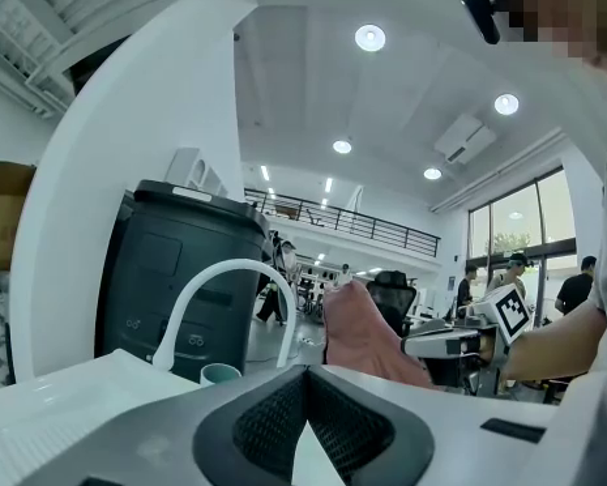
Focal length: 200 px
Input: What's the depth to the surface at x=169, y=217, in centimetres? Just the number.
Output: 61.0
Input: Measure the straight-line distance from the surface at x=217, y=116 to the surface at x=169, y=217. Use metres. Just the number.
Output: 2.584
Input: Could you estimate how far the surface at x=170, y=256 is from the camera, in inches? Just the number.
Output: 23.1
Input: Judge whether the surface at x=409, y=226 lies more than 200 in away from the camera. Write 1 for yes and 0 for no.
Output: 1
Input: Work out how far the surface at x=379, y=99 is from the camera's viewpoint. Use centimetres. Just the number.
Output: 463.3
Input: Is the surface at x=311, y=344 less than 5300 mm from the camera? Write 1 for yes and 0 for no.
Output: 1
